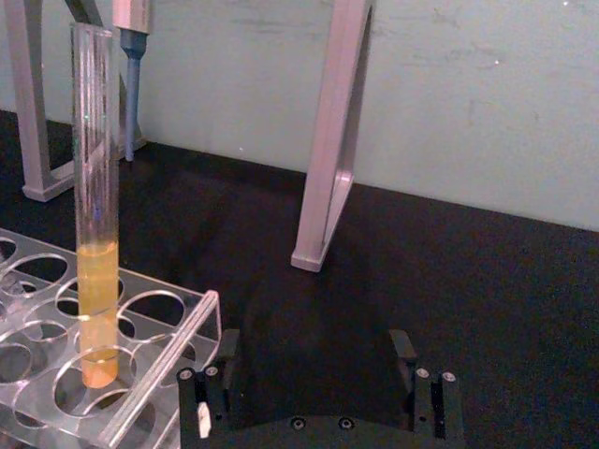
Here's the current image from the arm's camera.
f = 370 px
pixel column 440, row 110 farther than pixel column 302, row 389 by: 16.0 centimeters.
pixel column 211, row 319 / pixel column 302, row 389 distance: 8.2 centimeters.
pixel column 472, row 221/pixel column 388, row 296 closer to camera: Pixel column 388, row 296.
